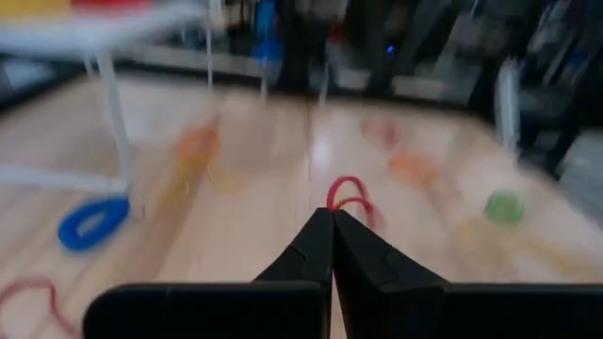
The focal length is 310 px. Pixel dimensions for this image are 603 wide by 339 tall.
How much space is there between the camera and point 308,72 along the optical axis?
0.55 m

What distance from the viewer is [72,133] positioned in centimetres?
36.1

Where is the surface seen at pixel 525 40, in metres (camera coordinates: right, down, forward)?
(0.375, -0.224, 0.512)

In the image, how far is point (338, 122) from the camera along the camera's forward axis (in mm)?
486

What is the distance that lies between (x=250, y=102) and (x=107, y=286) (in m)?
0.37

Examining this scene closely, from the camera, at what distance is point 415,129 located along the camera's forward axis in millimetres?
509

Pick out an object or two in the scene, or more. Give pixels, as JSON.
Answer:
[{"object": "red rubber band", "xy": [349, 194]}]

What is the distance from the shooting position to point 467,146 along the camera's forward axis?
47.8 cm

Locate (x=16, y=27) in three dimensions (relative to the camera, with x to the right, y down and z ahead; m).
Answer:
(-0.199, -0.100, 0.210)

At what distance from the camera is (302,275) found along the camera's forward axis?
62mm

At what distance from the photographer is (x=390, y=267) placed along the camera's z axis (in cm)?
6.4

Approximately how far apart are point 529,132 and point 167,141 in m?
0.65

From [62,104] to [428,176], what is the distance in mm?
506

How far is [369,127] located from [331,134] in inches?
3.05

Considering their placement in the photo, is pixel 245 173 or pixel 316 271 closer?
pixel 316 271

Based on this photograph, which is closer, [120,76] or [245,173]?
[245,173]

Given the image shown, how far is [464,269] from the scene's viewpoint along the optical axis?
0.26 metres

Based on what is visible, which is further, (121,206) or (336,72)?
(336,72)
